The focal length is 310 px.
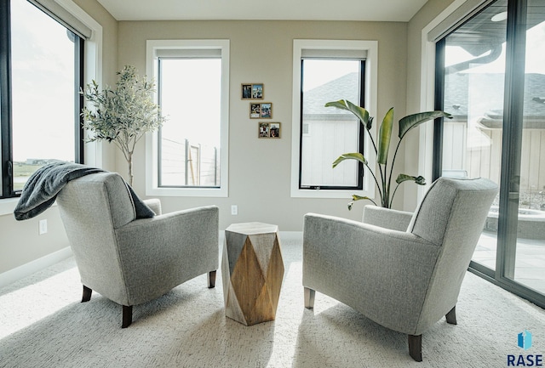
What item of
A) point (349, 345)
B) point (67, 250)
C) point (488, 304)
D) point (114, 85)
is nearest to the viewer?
point (349, 345)

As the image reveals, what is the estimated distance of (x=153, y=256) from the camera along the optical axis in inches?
67.4

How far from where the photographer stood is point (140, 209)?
171cm

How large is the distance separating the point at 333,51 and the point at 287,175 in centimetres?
157

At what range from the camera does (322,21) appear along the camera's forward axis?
355 cm

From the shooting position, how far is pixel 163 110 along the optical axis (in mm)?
3801

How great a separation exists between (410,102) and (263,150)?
1.76 metres

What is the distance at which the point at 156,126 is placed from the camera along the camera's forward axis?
3.11m

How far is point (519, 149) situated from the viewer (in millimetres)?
2158

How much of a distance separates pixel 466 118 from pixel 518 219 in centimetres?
100

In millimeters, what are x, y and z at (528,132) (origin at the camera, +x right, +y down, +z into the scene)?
(1753, -356, 2098)

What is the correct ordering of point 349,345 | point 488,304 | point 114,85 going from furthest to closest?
point 114,85 > point 488,304 > point 349,345

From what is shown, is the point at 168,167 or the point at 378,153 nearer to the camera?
the point at 378,153

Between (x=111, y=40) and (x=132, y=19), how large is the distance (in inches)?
14.0

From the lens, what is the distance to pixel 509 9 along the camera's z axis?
7.33 ft

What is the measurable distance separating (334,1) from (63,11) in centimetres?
255

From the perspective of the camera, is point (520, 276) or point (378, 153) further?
point (378, 153)

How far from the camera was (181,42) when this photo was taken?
141 inches

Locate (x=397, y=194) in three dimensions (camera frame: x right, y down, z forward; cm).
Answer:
(149, 12, 366)

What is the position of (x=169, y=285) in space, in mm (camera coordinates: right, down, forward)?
(-616, 609, 1823)

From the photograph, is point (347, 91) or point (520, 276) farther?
point (347, 91)

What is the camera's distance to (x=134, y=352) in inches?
56.5

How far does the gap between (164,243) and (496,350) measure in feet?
5.92
